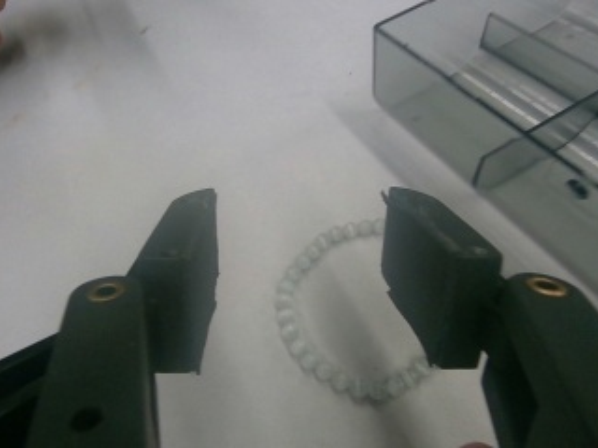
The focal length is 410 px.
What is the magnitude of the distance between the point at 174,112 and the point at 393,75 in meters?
0.115

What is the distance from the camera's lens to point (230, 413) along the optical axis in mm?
127

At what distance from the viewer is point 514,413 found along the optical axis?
65 millimetres

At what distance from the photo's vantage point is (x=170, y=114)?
21.0 cm

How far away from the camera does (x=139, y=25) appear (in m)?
0.264

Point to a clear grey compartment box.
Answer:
(533, 122)

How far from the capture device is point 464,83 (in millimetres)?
192

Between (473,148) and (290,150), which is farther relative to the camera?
(290,150)

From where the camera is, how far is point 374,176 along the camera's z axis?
0.563 ft

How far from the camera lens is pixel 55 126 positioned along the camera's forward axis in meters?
0.219

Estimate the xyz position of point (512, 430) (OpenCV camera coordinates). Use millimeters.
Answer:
(33, 32, 65)

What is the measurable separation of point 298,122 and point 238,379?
0.120 meters

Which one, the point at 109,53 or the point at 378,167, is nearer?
the point at 378,167

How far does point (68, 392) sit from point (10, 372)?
0.065ft

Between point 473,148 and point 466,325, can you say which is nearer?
point 466,325

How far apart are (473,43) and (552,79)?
3.7 cm

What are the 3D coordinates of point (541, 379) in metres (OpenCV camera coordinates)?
(0.033, 0.021, 0.057)

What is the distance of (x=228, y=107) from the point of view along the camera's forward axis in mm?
207
